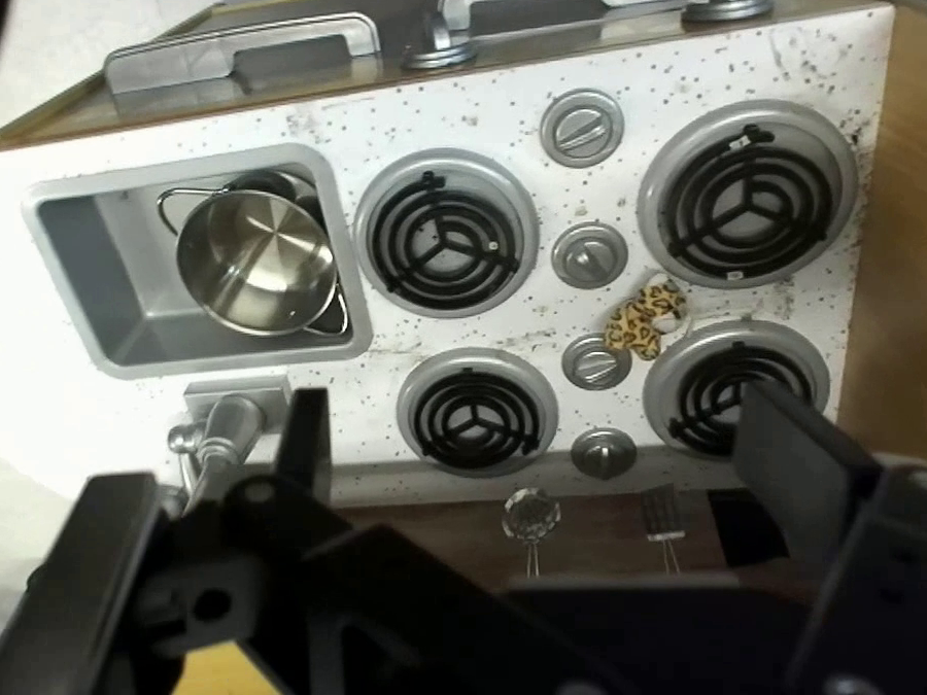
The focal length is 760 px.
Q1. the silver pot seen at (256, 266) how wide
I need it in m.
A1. Roughly 0.128 metres.

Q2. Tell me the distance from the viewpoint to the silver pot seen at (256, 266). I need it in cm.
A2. It's roughly 59.6 centimetres from the lens.

